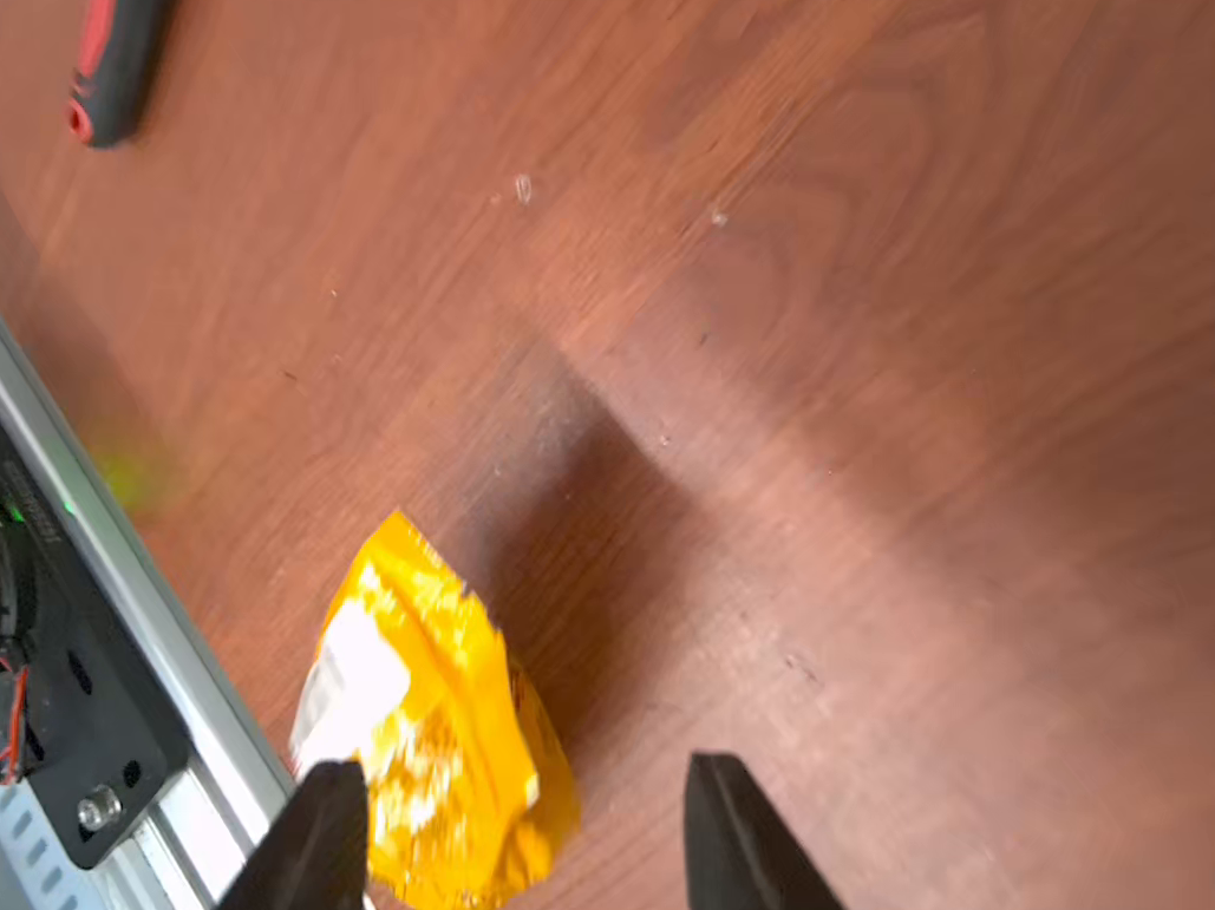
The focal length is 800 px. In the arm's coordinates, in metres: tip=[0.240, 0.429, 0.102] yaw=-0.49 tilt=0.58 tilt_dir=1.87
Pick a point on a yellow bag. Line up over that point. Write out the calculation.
Yellow bag: pixel (416, 696)
Spot straight below the gripper: (699, 588)
Offset right in the image ≈ -0.036 m
Offset up in the image ≈ -0.008 m
Image right, in the arm's axes = (cos(yaw), sin(yaw)) = (cos(-0.49), sin(-0.49)) = (0.882, -0.471)
Image up, in the arm's axes = (-sin(yaw), cos(yaw)) = (0.471, 0.882)
Move = offset right * image right + offset up * image up = -0.036 * (0.882, -0.471) + (-0.008) * (0.471, 0.882) = (-0.036, 0.010) m
Target = tip + move = (0.240, 0.429) + (-0.036, 0.010) = (0.204, 0.439) m
Distance to move = sqrt((-0.036)^2 + 0.010^2) = 0.037 m
Lined up before moving (within 0.02 m)? 0.037 >= 0.02, so no
